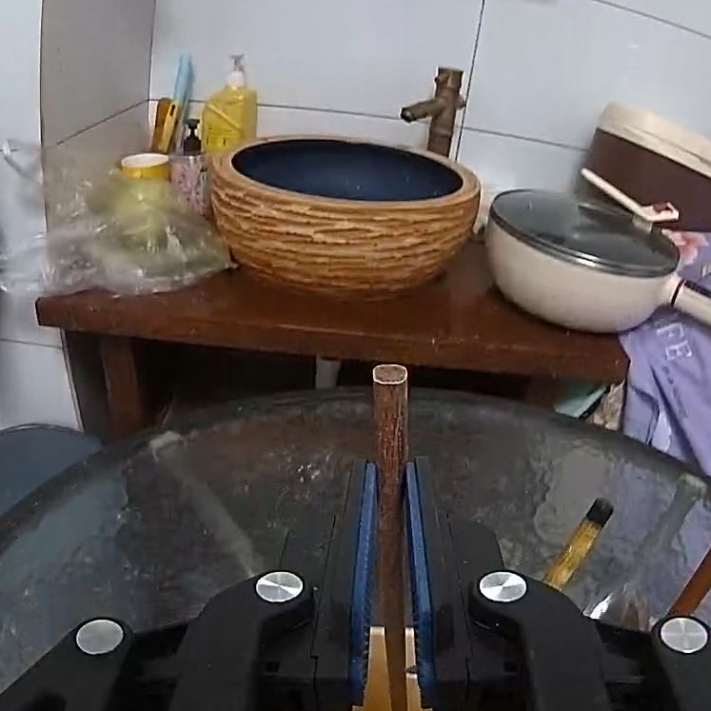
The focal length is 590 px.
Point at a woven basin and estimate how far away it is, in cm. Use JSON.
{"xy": [344, 217], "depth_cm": 66.4}
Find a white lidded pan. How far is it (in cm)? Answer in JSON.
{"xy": [586, 265], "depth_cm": 69.1}
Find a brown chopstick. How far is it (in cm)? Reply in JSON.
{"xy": [391, 436], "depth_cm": 12.2}
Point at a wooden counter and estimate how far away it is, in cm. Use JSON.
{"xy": [329, 331], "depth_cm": 69.5}
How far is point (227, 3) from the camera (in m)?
0.904
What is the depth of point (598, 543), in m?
0.454
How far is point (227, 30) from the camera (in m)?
0.928
